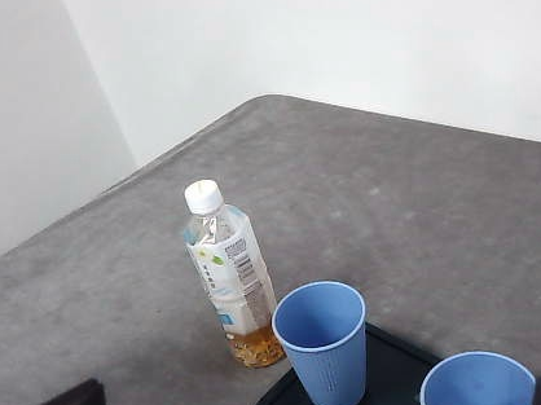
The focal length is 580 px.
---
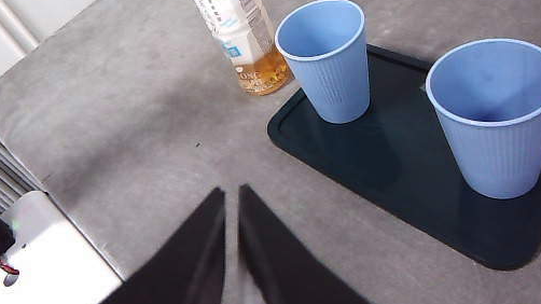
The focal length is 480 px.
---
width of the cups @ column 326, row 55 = 8 cm
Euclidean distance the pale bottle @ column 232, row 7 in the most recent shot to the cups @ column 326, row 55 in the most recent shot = 12 cm
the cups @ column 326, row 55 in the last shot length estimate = 12 cm
